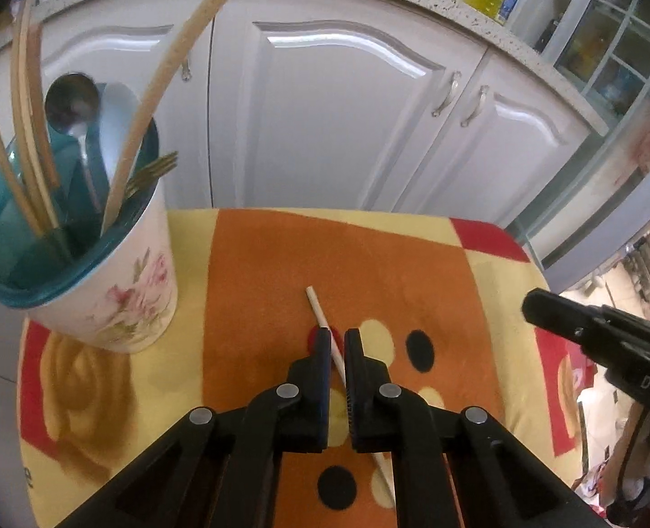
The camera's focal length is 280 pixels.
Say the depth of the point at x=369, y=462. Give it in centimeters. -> The depth is 15.9cm.
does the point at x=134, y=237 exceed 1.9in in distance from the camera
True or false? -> true
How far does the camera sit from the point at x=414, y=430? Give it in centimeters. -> Maybe 6.1cm.
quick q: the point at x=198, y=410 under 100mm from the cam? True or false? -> true
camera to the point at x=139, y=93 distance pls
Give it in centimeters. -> It's roughly 33.9cm from the lens.
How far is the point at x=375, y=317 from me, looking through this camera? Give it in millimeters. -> Depth: 224mm.
